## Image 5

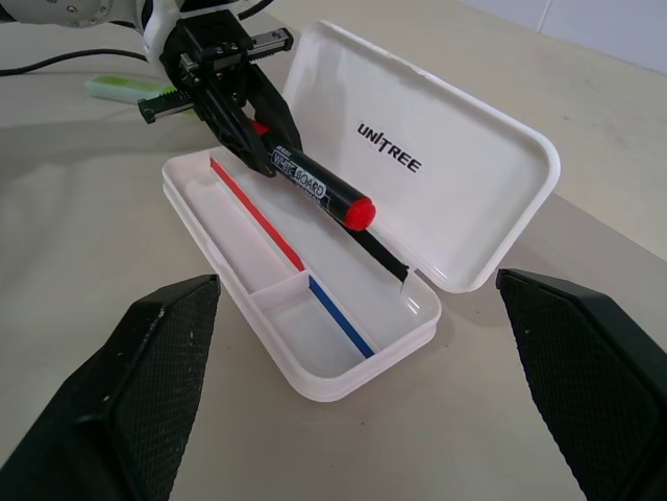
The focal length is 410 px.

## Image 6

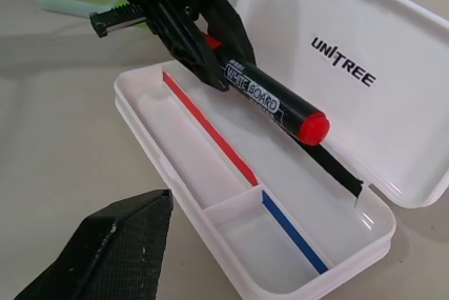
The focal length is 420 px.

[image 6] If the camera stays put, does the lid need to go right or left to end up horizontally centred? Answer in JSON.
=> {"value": "left"}
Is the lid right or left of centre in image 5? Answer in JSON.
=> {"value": "right"}
